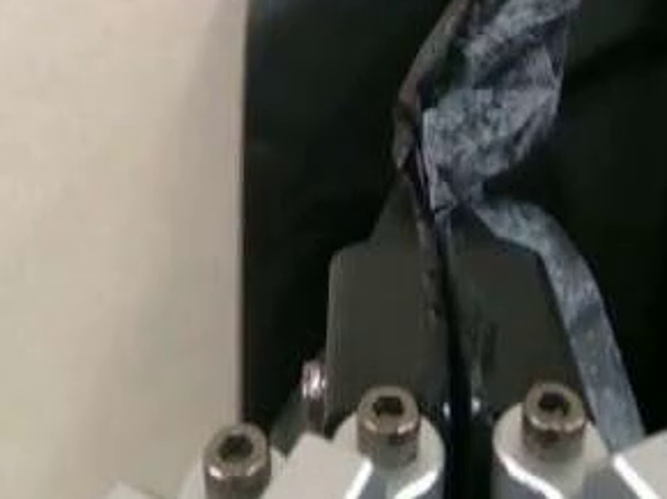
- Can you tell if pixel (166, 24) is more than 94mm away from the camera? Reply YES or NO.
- YES.
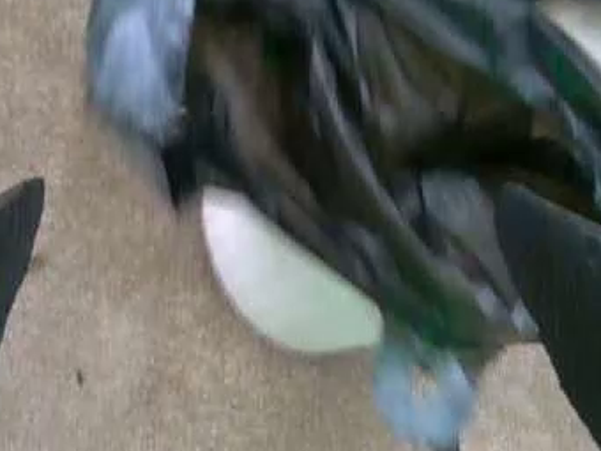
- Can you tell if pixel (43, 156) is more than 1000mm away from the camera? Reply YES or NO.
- NO.
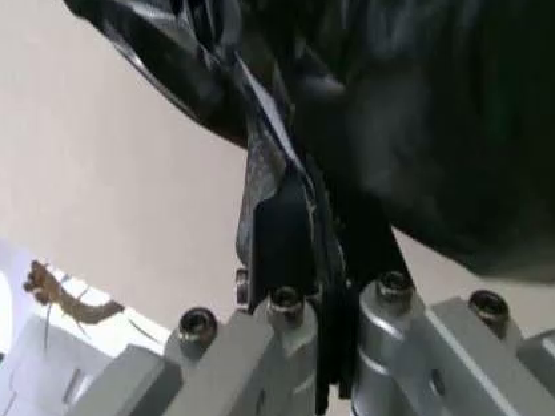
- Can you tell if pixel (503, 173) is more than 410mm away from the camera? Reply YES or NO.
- NO.
